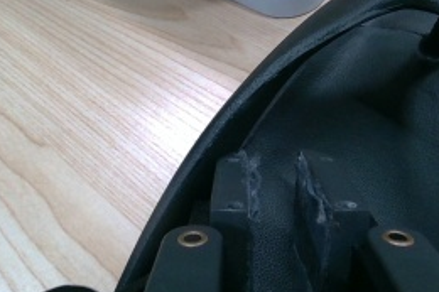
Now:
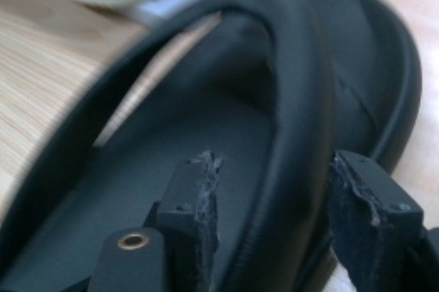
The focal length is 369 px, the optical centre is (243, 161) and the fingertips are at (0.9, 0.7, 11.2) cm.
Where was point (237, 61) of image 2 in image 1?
[379, 63]
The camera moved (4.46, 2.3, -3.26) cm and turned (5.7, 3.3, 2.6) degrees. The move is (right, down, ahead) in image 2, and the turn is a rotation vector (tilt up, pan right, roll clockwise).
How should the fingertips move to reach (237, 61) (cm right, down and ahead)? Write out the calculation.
Same point in image 1: (379, 63)
Lens distortion: small
Without the rotation = (379, 63) rotated by (-5.7, -3.3, -2.6) degrees = (349, 98)
Disparity in x = 349 − 237 = 112 px
Pixels from centre = 349 − 243 = 106 px
Depth = (focal length × move right − pixels from centre × move ahead) / disparity = (369 × 4.46 − 106 × (-3.26)) / 112 = (1645.74 − (-345.56)) / 112 = 1991.3 / 112 = 17.8 cm
Right of the camera = (x − centre x) × depth / focal length = (237 − 243) × 17.8 / 369 = -0.3 cm
Down from the camera = (y − centre y) × depth / focal length = (61 − 161) × 17.8 / 369 = -4.8 cm
From the fingertips = (right, down, depth) − fingertips = (-0.3, -4.8, 17.8) − (0.9, 0.7, 11.2) = (-1.2, -5.5, 6.6) cm
Between the fingers? no
